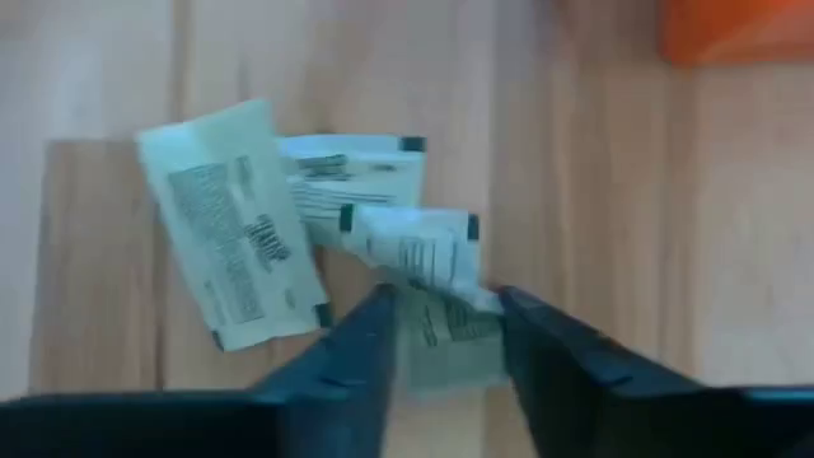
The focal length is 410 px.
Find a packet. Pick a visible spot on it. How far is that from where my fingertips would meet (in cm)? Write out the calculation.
Where the fingertips would meet: pixel (454, 301), depth ≈ 10.9 cm
Packet: pixel (216, 177), depth ≈ 10.3 cm
Ahead = object depth - fingertip depth = 10.3 - 10.9 = -0.6 cm
Right of the fingertips ≈ -6.0 cm
Down from the fingertips ≈ -3.2 cm
Total distance = sqrt(ahead^2 + right^2 + down^2) = sqrt((-0.6)^2 + (-6.0)^2 + (-3.2)^2) = 6.8 cm
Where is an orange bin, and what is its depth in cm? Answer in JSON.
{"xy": [719, 31], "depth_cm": 9.0}
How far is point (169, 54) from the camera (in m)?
0.112
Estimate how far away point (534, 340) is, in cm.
8.2
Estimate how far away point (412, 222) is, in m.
0.099
